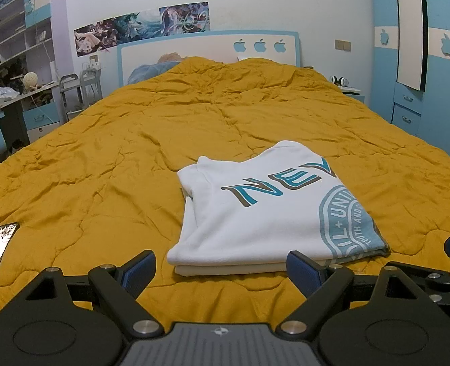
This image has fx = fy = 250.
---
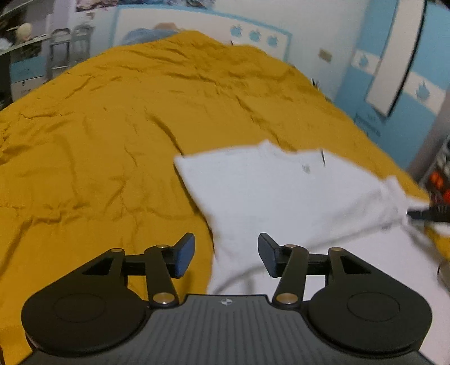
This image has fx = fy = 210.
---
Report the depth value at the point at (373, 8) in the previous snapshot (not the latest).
Its depth is about 162.4 cm.
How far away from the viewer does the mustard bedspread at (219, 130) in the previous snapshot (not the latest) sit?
About 74.6 cm.
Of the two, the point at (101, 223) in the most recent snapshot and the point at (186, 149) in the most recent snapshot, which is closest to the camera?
The point at (101, 223) in the most recent snapshot, by the look of it.
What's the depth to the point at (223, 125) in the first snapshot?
The point at (223, 125) in the first snapshot sits about 79.8 cm away.
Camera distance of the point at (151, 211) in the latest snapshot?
24.8 cm.
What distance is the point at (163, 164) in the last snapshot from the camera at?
Its depth is about 32.1 cm.
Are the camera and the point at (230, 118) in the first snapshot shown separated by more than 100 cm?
No
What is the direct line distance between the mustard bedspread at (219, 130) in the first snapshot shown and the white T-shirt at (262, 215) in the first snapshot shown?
~49.7 cm
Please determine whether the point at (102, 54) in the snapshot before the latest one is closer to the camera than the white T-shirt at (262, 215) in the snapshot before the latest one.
No
